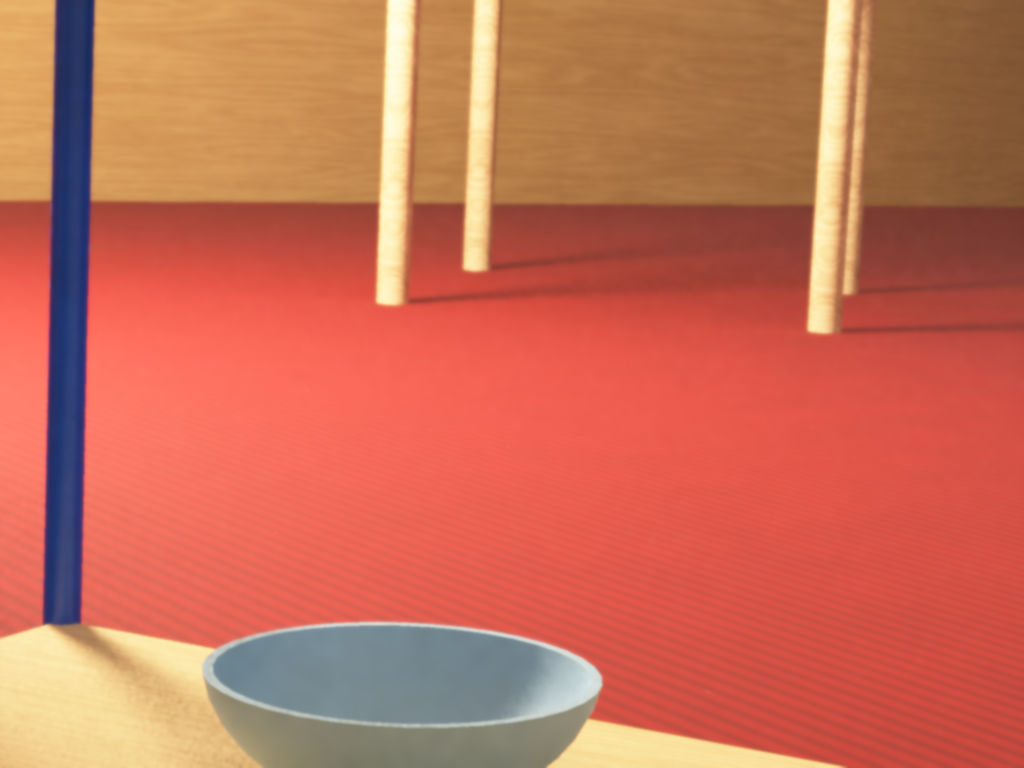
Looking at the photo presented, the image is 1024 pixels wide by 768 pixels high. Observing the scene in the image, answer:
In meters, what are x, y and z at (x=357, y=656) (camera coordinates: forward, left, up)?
(0.690, 0.046, -0.080)

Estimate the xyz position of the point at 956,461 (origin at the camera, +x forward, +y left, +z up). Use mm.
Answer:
(1344, -256, -45)

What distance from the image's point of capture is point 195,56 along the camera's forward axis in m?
3.277

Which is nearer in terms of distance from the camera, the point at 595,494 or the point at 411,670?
the point at 411,670

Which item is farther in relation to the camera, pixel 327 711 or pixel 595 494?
pixel 595 494

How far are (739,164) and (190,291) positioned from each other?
1922 millimetres

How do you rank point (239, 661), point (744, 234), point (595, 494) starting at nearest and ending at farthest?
point (239, 661) < point (595, 494) < point (744, 234)

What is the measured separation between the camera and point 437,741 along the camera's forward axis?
0.592 m

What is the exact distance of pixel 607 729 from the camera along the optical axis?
712 mm

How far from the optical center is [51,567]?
80.5 centimetres

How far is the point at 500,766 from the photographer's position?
0.604 m

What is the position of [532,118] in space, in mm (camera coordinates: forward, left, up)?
(3616, -32, 411)

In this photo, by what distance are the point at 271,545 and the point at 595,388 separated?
57.8cm

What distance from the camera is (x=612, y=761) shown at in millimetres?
679

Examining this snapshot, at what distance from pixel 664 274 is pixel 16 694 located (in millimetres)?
1805

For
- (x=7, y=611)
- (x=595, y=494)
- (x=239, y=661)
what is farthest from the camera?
(x=595, y=494)

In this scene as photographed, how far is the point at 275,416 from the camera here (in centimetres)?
139.1

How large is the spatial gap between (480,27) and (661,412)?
0.998 metres

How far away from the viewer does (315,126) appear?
3.401 meters

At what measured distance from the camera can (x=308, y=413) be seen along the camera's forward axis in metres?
1.409

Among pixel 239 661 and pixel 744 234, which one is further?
pixel 744 234

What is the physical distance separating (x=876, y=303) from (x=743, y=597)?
52.77 inches

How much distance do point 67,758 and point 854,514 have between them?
0.589 metres
